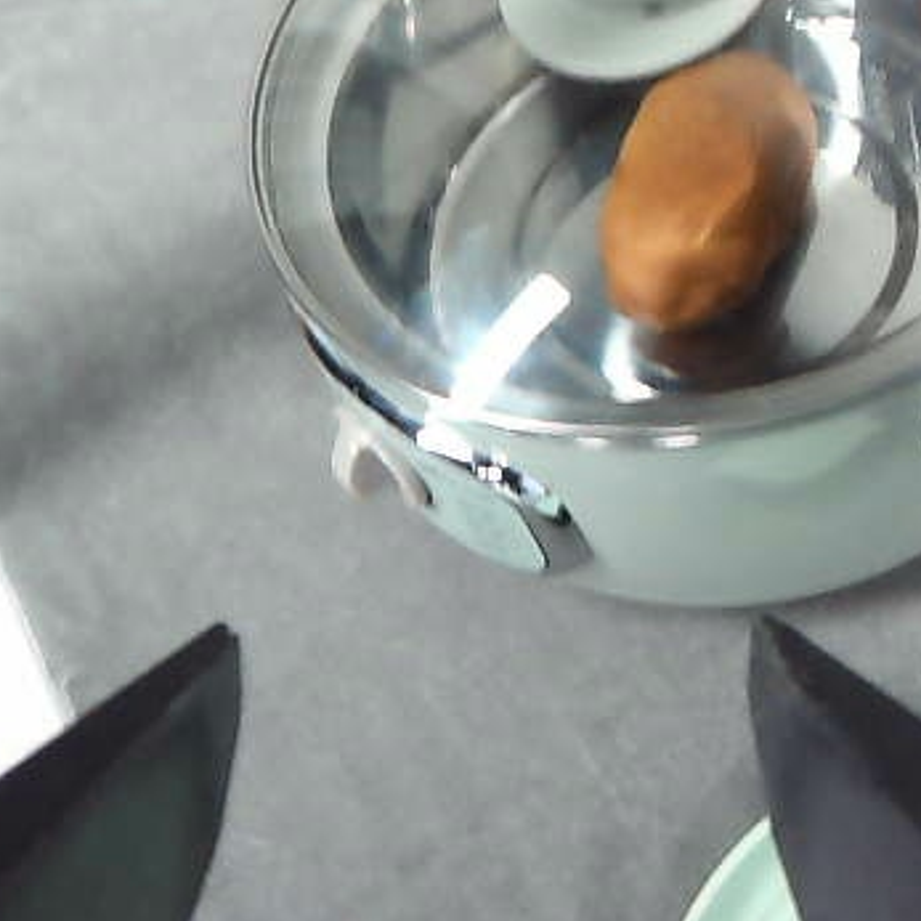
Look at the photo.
will need to grip the orange-brown potato seen at (707,192), how wide is it
Maybe 6.5 cm.
What's the overall length of the orange-brown potato seen at (707,192)?
About 9.2 cm.
Checking: how far is the orange-brown potato seen at (707,192) from my camera right now?
Roughly 34.3 cm from the viewpoint.
